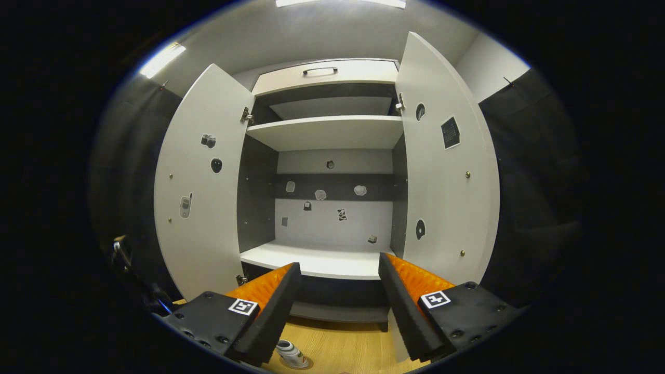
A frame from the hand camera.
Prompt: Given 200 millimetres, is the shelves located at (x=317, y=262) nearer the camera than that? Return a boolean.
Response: false

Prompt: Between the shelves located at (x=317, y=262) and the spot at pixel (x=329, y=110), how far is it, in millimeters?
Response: 611 millimetres

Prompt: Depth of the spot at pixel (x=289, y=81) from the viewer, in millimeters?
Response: 413 millimetres

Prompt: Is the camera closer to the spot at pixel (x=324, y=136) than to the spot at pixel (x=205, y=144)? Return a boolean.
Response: false

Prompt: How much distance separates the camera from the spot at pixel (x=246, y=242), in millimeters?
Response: 456 millimetres

